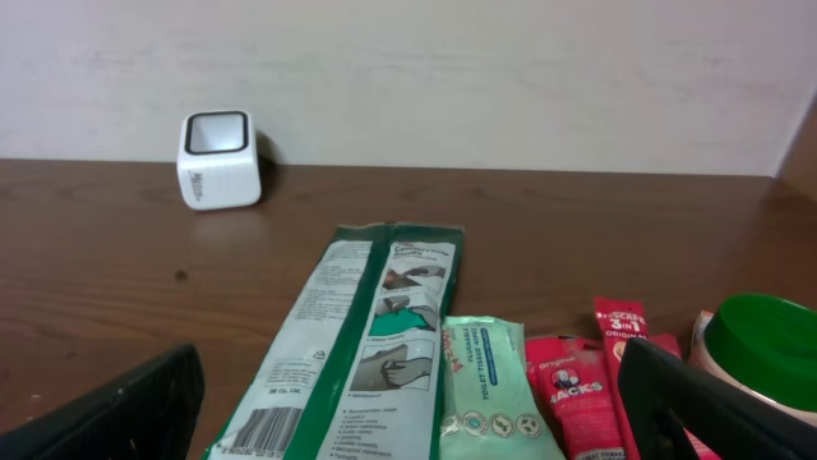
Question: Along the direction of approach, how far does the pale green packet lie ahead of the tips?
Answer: 92 mm.

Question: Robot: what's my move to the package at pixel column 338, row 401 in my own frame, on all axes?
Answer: Left: 41 mm, then down: 129 mm, then forward: 113 mm.

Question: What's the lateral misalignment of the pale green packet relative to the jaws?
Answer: Right: 50 mm.

